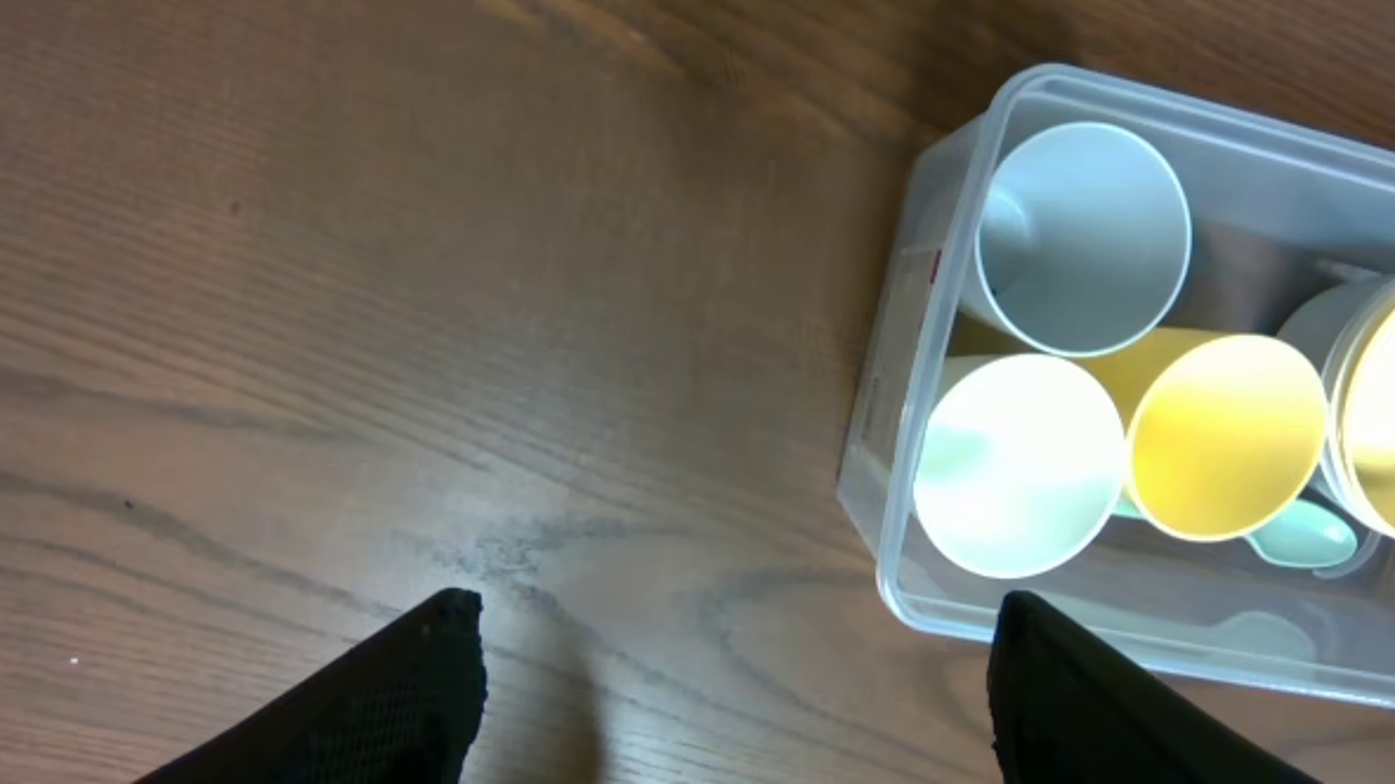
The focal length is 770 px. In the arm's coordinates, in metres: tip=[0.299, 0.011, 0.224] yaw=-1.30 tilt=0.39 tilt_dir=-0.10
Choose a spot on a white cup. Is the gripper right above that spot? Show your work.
White cup: pixel (1020, 473)
Going straight down, the gripper lands at: (647, 386)
Error right in the image ≈ 0.124 m
Error up in the image ≈ -0.021 m
Image right, in the arm's axes = (cos(yaw), sin(yaw)) = (cos(-1.30), sin(-1.30)) = (0.267, -0.964)
Image up, in the arm's axes = (-sin(yaw), cos(yaw)) = (0.964, 0.267)
Move = error right · image right + error up · image up = 0.124 · (0.267, -0.964) + (-0.021) · (0.964, 0.267) = (0.013, -0.125) m
New position = tip + move = (0.299, 0.011) + (0.013, -0.125) = (0.312, -0.114) m
Length of the move = √(0.013² + (-0.125)²) = 0.126 m
Lined up (within 0.02 m)? 0.126 ≥ 0.02, so no
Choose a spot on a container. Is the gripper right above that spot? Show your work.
Container: pixel (1325, 213)
Going straight down, the gripper lands at: (647, 386)
Error right in the image ≈ 0.270 m
Error up in the image ≈ 0.075 m
Image right, in the arm's axes = (cos(yaw), sin(yaw)) = (cos(-1.30), sin(-1.30)) = (0.267, -0.964)
Image up, in the arm's axes = (-sin(yaw), cos(yaw)) = (0.964, 0.267)
Move = error right · image right + error up · image up = 0.270 · (0.267, -0.964) + 0.075 · (0.964, 0.267) = (0.144, -0.240) m
New position = tip + move = (0.299, 0.011) + (0.144, -0.240) = (0.443, -0.229) m
Length of the move = √(0.144² + (-0.240)²) = 0.280 m
Lined up (within 0.02 m)? 0.280 ≥ 0.02, so no
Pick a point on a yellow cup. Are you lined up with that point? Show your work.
Yellow cup: pixel (1216, 393)
Going straight down, the gripper lands at: (647, 386)
Error right in the image ≈ 0.202 m
Error up in the image ≈ 0.006 m
Image right, in the arm's axes = (cos(yaw), sin(yaw)) = (cos(-1.30), sin(-1.30)) = (0.267, -0.964)
Image up, in the arm's axes = (-sin(yaw), cos(yaw)) = (0.964, 0.267)
Move = error right · image right + error up · image up = 0.202 · (0.267, -0.964) + 0.006 · (0.964, 0.267) = (0.060, -0.193) m
New position = tip + move = (0.299, 0.011) + (0.060, -0.193) = (0.359, -0.182) m
Length of the move = √(0.060² + (-0.193)²) = 0.202 m
Lined up (within 0.02 m)? 0.202 ≥ 0.02, so no
